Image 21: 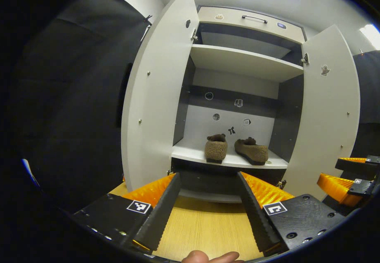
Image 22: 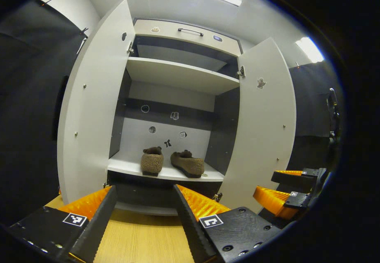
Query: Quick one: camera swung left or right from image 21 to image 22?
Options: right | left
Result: right
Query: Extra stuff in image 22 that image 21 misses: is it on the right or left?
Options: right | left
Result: right
